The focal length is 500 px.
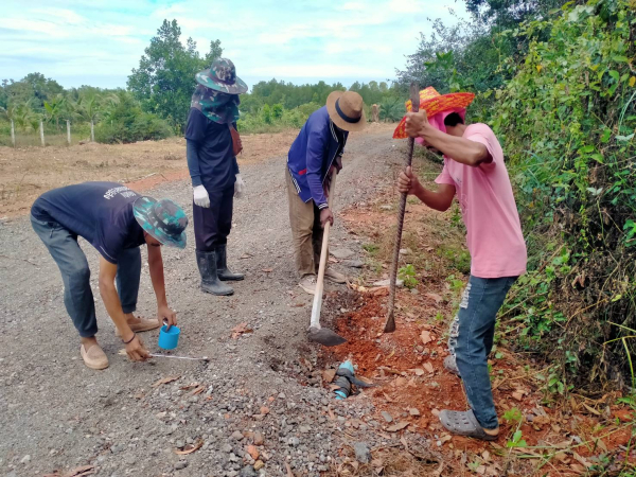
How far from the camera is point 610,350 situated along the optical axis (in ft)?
10.2

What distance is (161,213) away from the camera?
300 centimetres

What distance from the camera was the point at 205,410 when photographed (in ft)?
9.82

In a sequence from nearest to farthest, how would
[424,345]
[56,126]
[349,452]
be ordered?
[349,452] → [424,345] → [56,126]

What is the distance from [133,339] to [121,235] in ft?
2.26

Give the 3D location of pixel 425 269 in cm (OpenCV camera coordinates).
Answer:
(117, 34, 543)

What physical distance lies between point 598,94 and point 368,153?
10.8 meters

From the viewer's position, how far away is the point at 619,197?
2.96 metres

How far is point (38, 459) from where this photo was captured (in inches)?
106

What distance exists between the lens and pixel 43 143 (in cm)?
1791

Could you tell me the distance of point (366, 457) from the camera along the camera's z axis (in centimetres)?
276

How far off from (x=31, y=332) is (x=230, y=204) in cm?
196

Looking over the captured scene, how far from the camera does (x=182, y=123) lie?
2738cm

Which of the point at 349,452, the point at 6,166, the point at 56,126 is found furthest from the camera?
the point at 56,126

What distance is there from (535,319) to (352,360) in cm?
140

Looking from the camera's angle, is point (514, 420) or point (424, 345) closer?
point (514, 420)

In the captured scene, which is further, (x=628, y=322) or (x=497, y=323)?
(x=497, y=323)

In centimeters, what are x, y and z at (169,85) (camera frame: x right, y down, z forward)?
(-838, -862, 2817)

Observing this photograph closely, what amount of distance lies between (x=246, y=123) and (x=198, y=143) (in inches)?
824

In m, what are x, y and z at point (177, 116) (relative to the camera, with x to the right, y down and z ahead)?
(-7.71, -6.72, 27.48)

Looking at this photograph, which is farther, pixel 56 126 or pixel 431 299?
pixel 56 126

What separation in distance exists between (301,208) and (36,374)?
7.95ft

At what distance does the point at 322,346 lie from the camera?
13.0 ft
